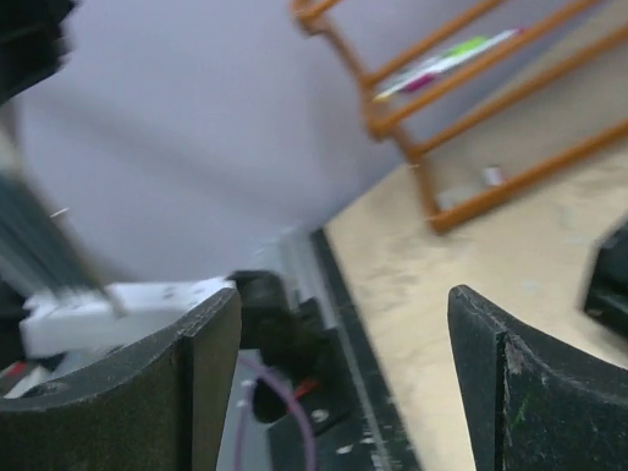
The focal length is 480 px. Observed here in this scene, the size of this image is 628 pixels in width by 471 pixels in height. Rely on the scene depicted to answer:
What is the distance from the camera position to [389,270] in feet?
2.071

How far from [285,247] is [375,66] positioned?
32.8 centimetres

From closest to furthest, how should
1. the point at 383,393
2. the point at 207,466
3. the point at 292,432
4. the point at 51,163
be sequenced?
the point at 207,466, the point at 383,393, the point at 292,432, the point at 51,163

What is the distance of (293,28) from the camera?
2.206 feet

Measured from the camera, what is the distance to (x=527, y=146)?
0.600 m

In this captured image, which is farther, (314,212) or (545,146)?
(314,212)

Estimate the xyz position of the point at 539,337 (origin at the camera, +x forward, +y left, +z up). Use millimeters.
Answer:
(96, -47, -21)

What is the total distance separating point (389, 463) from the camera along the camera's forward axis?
1.518 ft

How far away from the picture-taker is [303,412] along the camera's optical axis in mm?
557

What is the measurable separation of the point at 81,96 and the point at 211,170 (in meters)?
0.203

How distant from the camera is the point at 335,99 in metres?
0.736

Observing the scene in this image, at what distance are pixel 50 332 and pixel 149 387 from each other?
0.447 meters

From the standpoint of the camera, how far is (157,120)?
27.90 inches

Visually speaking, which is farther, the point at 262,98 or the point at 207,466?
the point at 262,98

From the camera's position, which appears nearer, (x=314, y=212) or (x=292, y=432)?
(x=292, y=432)

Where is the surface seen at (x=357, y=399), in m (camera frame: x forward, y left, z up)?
(0.532, -0.049, -0.183)

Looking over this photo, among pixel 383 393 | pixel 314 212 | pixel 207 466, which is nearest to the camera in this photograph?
pixel 207 466

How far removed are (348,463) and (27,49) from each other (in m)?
0.442

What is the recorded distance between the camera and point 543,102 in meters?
0.630

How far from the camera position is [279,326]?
526mm

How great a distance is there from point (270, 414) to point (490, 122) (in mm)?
496

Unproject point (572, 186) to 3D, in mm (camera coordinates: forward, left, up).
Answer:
(520, -291, 55)

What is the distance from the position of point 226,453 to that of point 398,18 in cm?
62.9
